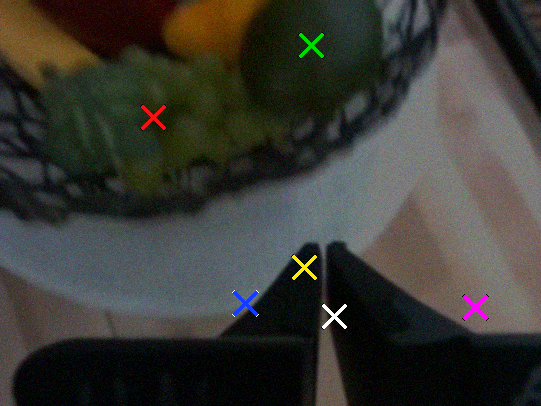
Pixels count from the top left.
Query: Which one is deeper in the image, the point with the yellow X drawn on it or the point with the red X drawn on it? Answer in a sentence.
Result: The point with the red X drawn on it, I'd say.
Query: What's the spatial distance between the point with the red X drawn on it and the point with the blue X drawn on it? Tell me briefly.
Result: Estimated: 5.0 in.
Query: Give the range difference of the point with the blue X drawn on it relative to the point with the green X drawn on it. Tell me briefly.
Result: About 3.0 in further away.
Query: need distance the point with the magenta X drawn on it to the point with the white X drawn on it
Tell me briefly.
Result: Close to 8.3 in.
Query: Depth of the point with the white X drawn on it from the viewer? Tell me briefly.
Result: Roughly 3.5 in from the viewpoint.
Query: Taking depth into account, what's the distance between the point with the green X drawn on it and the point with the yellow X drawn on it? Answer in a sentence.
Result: It's about 4.4 in.
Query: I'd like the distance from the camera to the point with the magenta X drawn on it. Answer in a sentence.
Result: It's about 9.9 in away.
